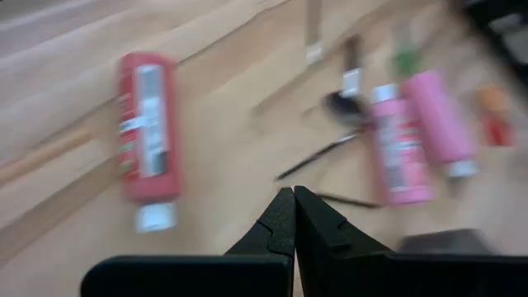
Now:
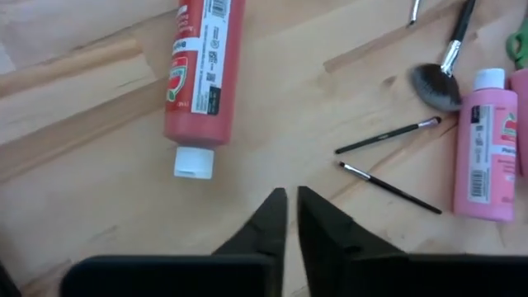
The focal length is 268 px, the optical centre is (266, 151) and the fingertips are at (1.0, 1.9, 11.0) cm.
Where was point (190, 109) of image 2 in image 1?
[143, 174]
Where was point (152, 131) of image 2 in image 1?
[112, 202]
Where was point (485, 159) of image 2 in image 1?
[395, 156]
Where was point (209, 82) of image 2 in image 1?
[156, 149]
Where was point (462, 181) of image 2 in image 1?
[385, 177]
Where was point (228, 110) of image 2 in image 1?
[175, 167]
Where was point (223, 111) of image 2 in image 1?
[172, 169]
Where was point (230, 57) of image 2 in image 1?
[170, 124]
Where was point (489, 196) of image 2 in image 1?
[406, 184]
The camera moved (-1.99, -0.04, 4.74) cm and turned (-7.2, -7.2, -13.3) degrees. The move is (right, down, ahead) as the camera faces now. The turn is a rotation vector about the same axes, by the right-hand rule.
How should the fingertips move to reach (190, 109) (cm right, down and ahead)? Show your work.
Match in image 1: (143, 174)
Lens distortion: small
Corrected for the turn = (143, 174) rotated by (7.2, 7.2, 13.3) degrees = (183, 116)
Shift in x = 183 - 190 = -7 px, too small to triangulate
Estimated depth ~ 18.3 cm
Right of the camera = (x - centre x) * depth / focal length = (190 - 266) * 18.3 / 268 = -5.2 cm
Down from the camera = (y - centre y) * depth / focal length = (109 - 151) * 18.3 / 268 = -2.9 cm
From the fingertips = (right, down, depth) - fingertips = (-5.2, -2.9, 18.3) - (1.0, 1.9, 11.0) = (-6.2, -4.8, 7.3) cm
Would the fingertips close on that exact spot? no
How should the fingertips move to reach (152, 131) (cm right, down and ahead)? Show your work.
Match in image 1: (112, 202)
Lens distortion: small
Corrected for the turn = (112, 202) rotated by (7.2, 7.2, 13.3) degrees = (152, 136)
Shift in y = 136 - 131 = 5 px, too small to triangulate
Estimated depth ~ 21.9 cm
Right of the camera = (x - centre x) * depth / focal length = (152 - 266) * 21.9 / 268 = -9.3 cm
Down from the camera = (y - centre y) * depth / focal length = (131 - 151) * 21.9 / 268 = -1.6 cm
From the fingertips = (right, down, depth) - fingertips = (-9.3, -1.6, 21.9) - (1.0, 1.9, 11.0) = (-10.3, -3.5, 10.9) cm
Would the fingertips close on that exact spot? no
